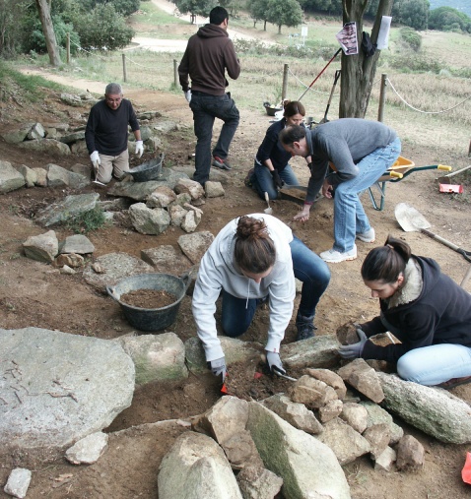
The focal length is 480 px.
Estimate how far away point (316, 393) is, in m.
2.29
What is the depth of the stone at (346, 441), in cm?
219.3
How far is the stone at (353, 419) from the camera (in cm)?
231.8
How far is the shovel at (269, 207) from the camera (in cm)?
496.1
